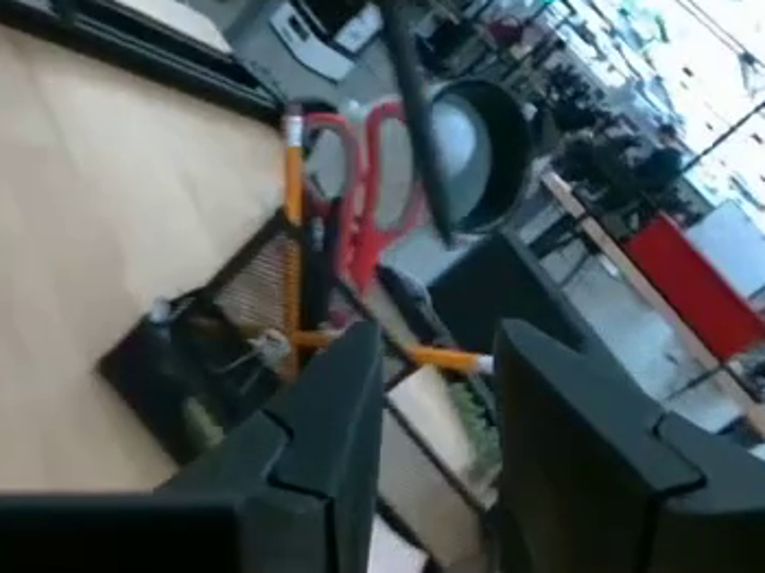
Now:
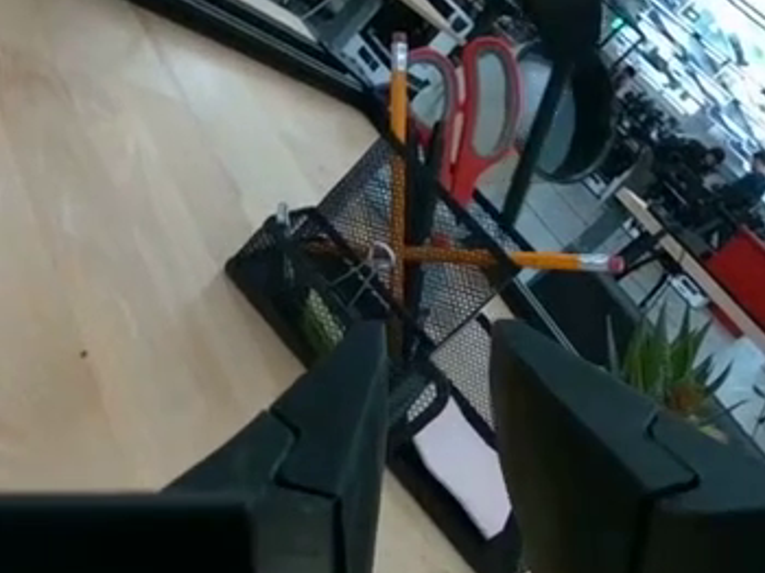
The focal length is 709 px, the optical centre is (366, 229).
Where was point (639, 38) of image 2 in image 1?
[569, 11]
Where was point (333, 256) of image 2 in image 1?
[221, 341]
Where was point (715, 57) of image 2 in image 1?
[641, 34]
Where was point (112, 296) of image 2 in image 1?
out of view
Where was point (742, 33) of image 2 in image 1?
[666, 12]
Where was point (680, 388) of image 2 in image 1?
hidden
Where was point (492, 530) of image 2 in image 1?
out of view
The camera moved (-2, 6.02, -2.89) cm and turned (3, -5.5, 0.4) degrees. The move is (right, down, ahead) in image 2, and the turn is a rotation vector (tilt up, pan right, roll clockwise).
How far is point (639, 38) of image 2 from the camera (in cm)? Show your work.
Match in image 1: (569, 11)
Lens distortion: small
With the camera's turn undone = (569, 11) rotated by (-3, 5.5, -0.4) degrees = (640, 43)
Disparity in y = 43 - 38 = 5 px, too small to triangulate
Depth by eye ≈ 411.6 cm
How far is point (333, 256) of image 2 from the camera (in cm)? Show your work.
Match in image 1: (221, 341)
Lens distortion: small
With the camera's turn undone = (221, 341) rotated by (-3, 5.5, -0.4) degrees = (291, 378)
Disparity in y = 378 - 256 = 122 px
Pixels from centre = 378 - 229 = 149 px
Depth = (focal length · move down - pixels from centre · move ahead) / disparity = (709 · 6.02 - 149 · (-2.89)) / 122 = (4268.18 - (-430.61)) / 122 = 4698.79 / 122 = 38.5 cm
